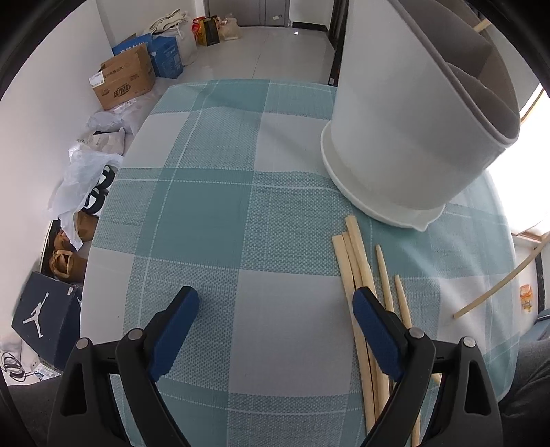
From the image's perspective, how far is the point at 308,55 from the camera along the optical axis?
103.7 centimetres

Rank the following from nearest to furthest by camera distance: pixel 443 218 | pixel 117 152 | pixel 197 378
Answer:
pixel 197 378
pixel 443 218
pixel 117 152

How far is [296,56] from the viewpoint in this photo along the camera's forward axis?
1.02m

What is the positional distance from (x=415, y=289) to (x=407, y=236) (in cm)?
3.9

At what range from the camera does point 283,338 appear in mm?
109

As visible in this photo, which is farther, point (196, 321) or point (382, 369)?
point (196, 321)

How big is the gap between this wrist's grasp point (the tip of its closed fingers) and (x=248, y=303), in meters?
0.02

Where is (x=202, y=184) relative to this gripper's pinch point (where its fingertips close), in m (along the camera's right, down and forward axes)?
(-0.051, -0.070, 0.011)

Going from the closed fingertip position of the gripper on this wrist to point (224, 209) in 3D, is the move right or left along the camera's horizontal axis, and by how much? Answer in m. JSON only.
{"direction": "left", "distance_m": 0.032}

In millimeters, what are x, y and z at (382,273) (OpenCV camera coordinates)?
(68, 25, 121)

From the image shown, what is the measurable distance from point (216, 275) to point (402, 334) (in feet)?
0.33

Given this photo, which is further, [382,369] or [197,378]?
[197,378]

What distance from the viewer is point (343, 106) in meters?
0.10

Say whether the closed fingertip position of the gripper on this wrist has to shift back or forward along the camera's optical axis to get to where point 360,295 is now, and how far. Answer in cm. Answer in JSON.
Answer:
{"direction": "back", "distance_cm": 2.9}

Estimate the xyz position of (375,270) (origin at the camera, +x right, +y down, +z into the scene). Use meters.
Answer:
(0.065, 0.022, 0.124)

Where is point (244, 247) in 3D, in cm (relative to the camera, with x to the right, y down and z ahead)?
(-1.8, 0.7, 12.7)

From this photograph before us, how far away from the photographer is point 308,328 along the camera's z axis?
111 mm

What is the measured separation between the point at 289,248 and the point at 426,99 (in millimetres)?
107

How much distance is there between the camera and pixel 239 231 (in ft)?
0.43

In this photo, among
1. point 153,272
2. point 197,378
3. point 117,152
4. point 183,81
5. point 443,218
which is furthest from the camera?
point 183,81

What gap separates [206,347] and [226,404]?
3.8 cm

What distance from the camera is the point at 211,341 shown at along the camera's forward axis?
0.10 metres

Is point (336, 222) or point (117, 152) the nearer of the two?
point (336, 222)

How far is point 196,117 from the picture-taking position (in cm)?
16.9

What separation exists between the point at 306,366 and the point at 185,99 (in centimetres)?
26.0

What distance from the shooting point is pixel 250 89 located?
7.41 inches

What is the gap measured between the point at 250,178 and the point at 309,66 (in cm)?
128.9
